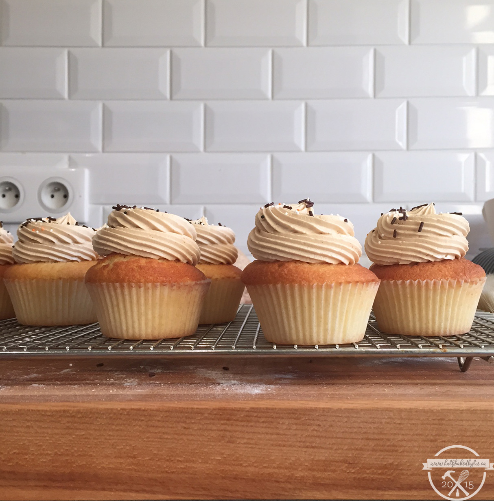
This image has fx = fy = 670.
estimated width of the cupcake at (308,277) (m): 0.064
the piped frosting swirl at (302,236) max extent (m): 0.058
